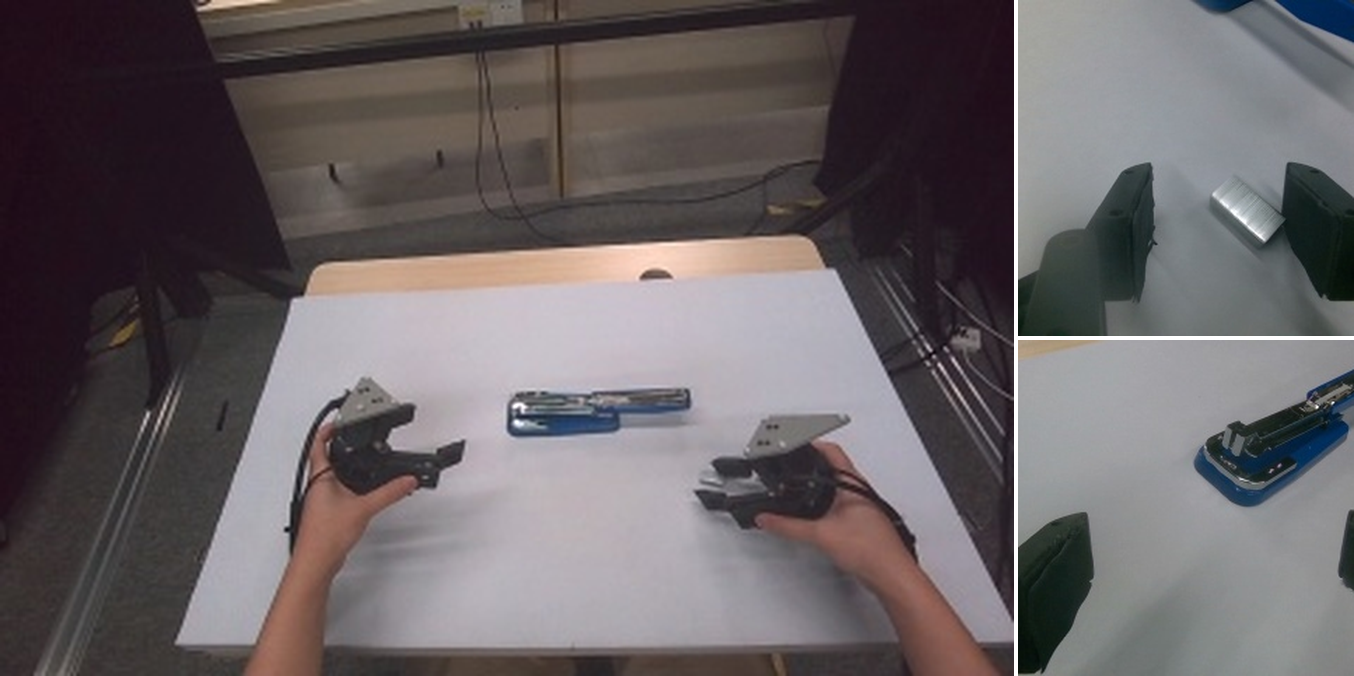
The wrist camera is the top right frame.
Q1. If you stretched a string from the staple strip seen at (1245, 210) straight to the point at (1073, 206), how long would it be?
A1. 6.4cm.

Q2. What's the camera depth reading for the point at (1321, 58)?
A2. 14.8cm.

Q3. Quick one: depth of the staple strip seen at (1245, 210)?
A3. 10.7cm.

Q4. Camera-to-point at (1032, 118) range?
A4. 13.7cm.

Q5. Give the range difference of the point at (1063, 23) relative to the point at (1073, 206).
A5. 5.5cm.

